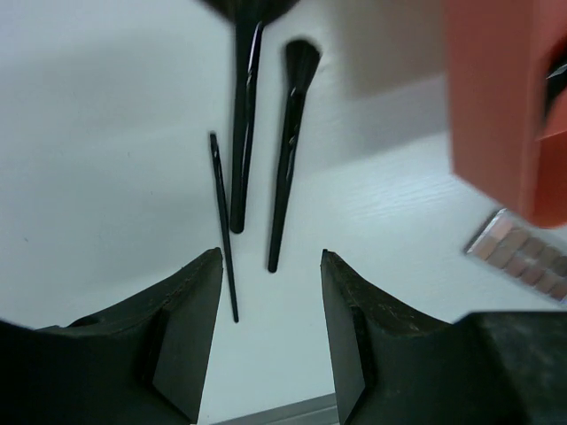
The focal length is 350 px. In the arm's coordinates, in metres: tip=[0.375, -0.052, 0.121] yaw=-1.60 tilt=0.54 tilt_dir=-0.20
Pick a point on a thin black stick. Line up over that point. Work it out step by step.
Thin black stick: pixel (221, 197)
Spot straight below the gripper: (261, 186)
Gap right in the picture ~ -0.029 m
Gap up in the picture ~ -0.006 m
Picture right, in the arm's axes = (cos(yaw), sin(yaw)) = (cos(-1.60), sin(-1.60)) = (-0.029, -1.000)
Picture up, in the arm's axes = (-sin(yaw), cos(yaw)) = (1.000, -0.029)
Move = gap right * picture right + gap up * picture up = -0.029 * (-0.029, -1.000) + (-0.006) * (1.000, -0.029) = (-0.005, 0.029) m
New position = tip + move = (0.375, -0.052) + (-0.005, 0.029) = (0.370, -0.023) m
Length of the move = sqrt((-0.005)**2 + 0.029**2) = 0.029 m
Lined up before the move (within 0.02 m)? 0.029 >= 0.02, so no
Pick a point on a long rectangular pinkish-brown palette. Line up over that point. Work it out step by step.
Long rectangular pinkish-brown palette: pixel (507, 243)
Spot straight below the gripper: (261, 186)
Gap right in the picture ~ 0.212 m
Gap up in the picture ~ -0.059 m
Picture right, in the arm's axes = (cos(yaw), sin(yaw)) = (cos(-1.60), sin(-1.60)) = (-0.029, -1.000)
Picture up, in the arm's axes = (-sin(yaw), cos(yaw)) = (1.000, -0.029)
Move = gap right * picture right + gap up * picture up = 0.212 * (-0.029, -1.000) + (-0.059) * (1.000, -0.029) = (-0.065, -0.210) m
New position = tip + move = (0.375, -0.052) + (-0.065, -0.210) = (0.310, -0.262) m
Length of the move = sqrt((-0.065)**2 + (-0.210)**2) = 0.220 m
Lined up before the move (within 0.02 m)? 0.220 >= 0.02, so no
